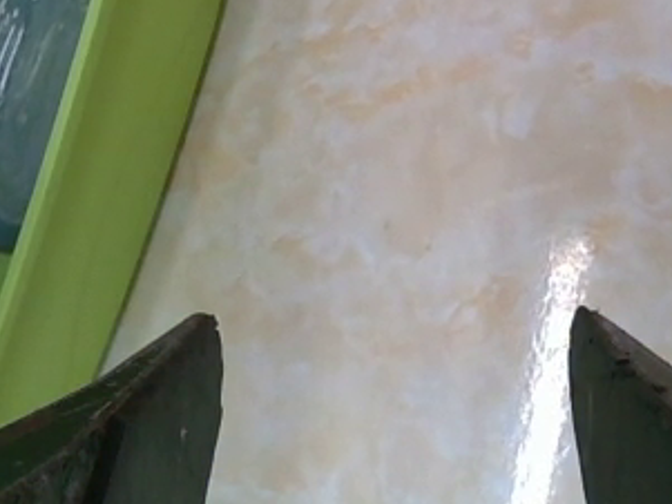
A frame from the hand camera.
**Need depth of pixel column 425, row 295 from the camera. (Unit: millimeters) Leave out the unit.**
341

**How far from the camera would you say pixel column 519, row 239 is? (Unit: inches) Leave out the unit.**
12.4

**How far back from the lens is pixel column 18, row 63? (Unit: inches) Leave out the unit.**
21.2

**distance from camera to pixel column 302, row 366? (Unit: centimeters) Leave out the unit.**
38.6

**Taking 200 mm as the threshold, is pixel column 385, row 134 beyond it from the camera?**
yes

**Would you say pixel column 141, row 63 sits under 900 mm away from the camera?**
yes

